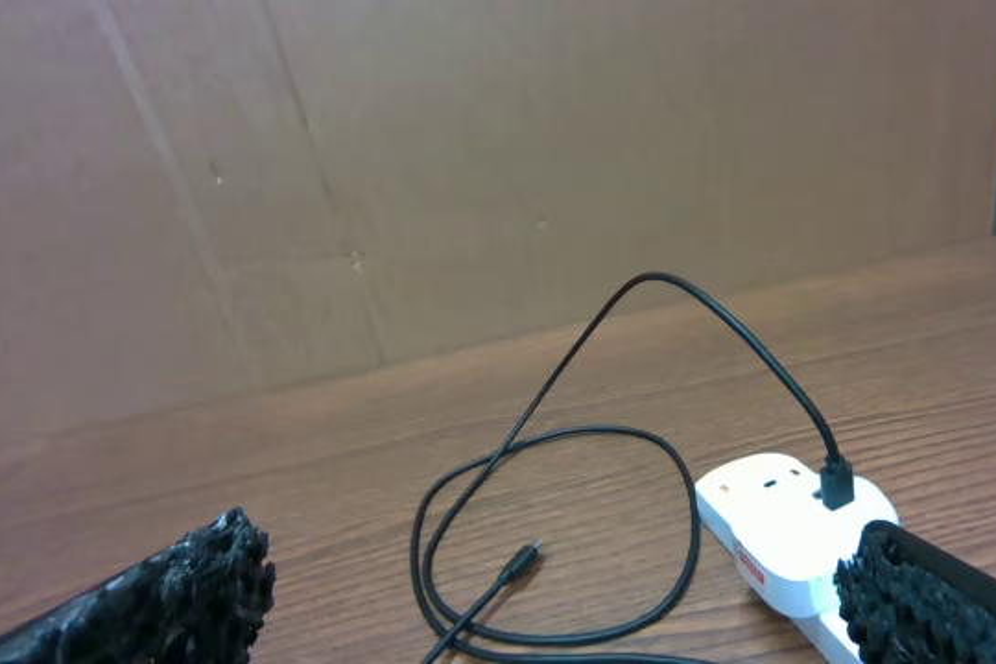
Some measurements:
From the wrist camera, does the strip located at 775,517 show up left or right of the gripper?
right
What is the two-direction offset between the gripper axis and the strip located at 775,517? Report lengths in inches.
3.7 in right, 4.7 in down.
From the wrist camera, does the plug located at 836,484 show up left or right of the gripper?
right
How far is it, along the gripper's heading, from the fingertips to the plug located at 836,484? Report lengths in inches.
5.3 in forward.
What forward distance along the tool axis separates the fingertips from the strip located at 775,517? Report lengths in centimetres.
About 14.0 cm.
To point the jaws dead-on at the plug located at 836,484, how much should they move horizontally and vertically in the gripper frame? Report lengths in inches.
4.5 in right, 3.8 in down.
